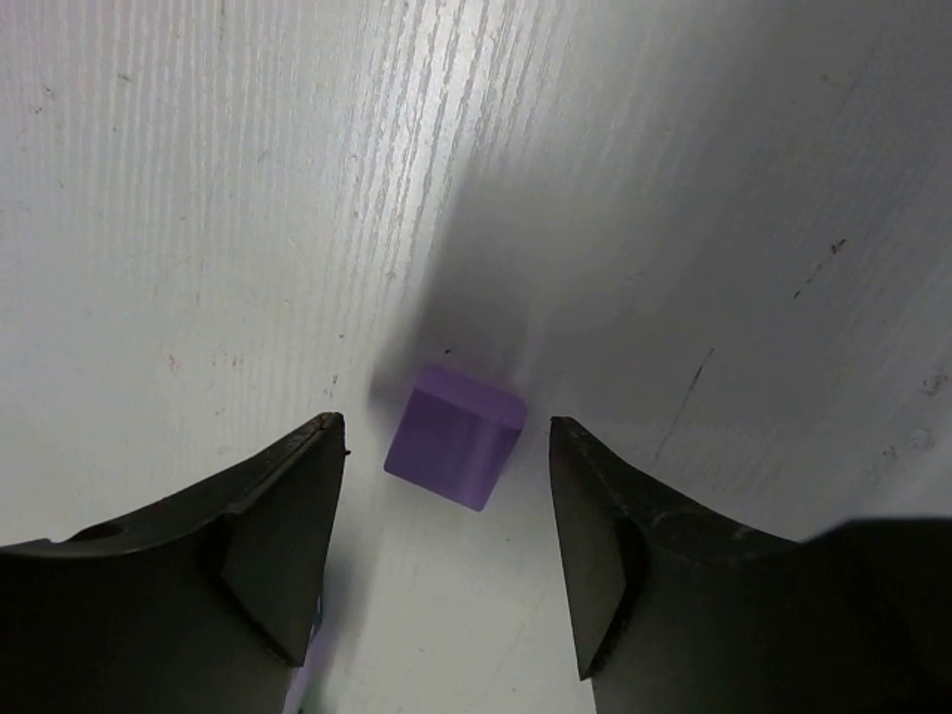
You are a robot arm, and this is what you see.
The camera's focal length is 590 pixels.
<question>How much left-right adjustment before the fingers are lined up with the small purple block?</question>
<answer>0.3 centimetres right</answer>
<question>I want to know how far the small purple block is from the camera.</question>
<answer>14.8 centimetres</answer>
